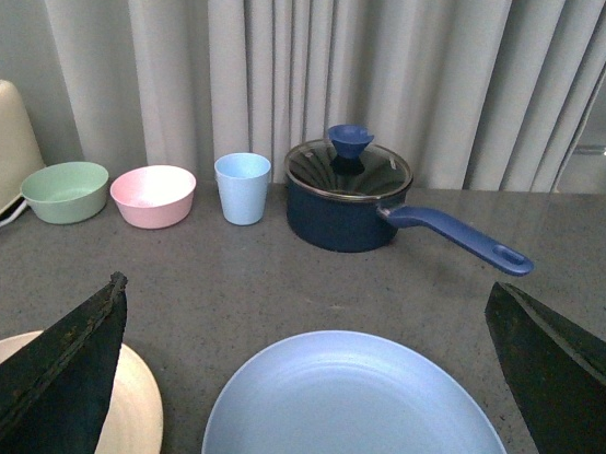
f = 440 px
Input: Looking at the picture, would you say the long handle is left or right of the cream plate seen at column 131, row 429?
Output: Right.
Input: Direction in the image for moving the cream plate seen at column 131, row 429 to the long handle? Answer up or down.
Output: Up.
